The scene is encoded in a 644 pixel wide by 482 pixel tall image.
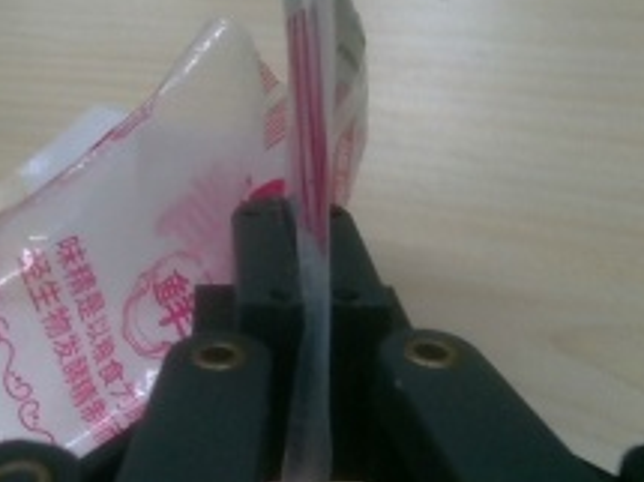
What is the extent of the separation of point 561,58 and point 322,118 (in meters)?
0.184

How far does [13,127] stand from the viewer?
232mm

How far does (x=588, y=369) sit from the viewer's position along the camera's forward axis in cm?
16.1

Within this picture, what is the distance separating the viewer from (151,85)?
24.6cm

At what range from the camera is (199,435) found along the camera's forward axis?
0.191ft

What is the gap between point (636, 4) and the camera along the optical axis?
0.866 feet

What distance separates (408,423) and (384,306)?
0.061ft

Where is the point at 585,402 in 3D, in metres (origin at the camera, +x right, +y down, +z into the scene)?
(0.057, 0.035, 0.156)

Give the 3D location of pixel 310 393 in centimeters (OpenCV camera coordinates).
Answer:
(-0.2, 1.8, 7.9)

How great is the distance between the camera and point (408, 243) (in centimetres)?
18.9

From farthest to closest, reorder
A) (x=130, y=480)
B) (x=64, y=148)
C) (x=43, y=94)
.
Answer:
1. (x=43, y=94)
2. (x=64, y=148)
3. (x=130, y=480)

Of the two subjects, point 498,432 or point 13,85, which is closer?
point 498,432

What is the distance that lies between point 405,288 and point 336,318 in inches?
3.99

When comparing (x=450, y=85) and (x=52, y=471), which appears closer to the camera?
(x=52, y=471)

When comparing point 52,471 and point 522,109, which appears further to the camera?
point 522,109

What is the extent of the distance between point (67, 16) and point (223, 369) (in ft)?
0.890

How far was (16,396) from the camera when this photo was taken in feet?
0.435

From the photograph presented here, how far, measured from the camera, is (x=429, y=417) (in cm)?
6.2

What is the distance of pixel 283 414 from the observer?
0.078 m

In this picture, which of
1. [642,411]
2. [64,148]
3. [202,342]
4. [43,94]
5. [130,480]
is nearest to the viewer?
[130,480]

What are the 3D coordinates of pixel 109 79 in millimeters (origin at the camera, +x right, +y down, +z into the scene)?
(-86, -65, 250)

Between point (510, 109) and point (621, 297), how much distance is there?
0.078 m

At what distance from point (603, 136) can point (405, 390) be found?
17.5cm
